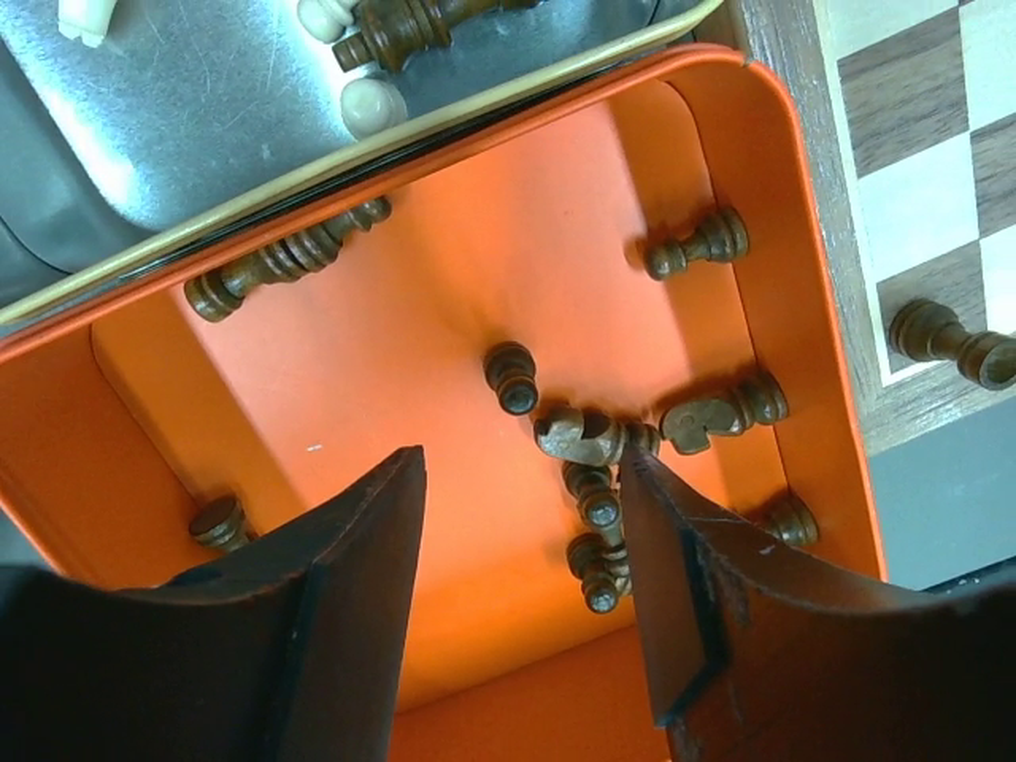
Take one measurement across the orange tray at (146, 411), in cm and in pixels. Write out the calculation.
Actual size ≈ 18.3 cm
Edge pixels: (21, 525), (831, 297)
Size in the image = √((831 - 21)² + (525 - 297)²) = 841 px
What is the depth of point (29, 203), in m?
0.158
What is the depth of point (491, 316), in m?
0.185
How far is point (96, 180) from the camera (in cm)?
15.8
